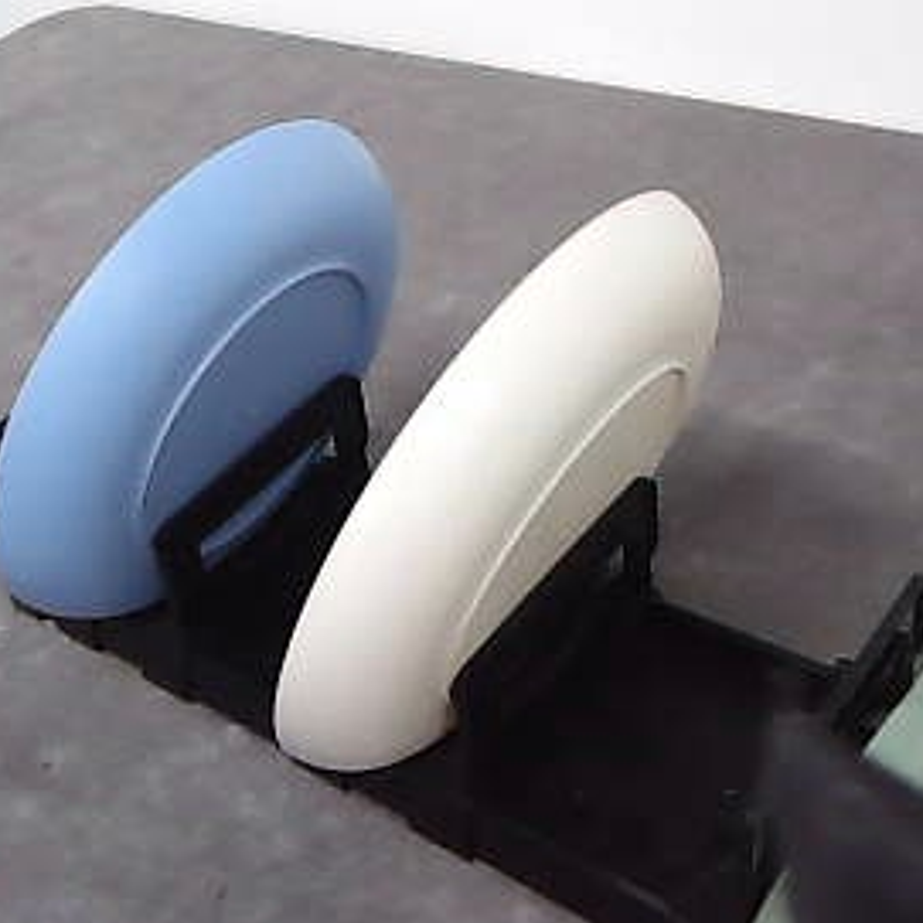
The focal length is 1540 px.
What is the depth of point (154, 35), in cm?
106.8
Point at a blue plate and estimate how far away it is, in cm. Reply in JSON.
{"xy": [250, 287], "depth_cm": 48.2}
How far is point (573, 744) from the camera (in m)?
0.50
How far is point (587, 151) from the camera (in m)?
0.83
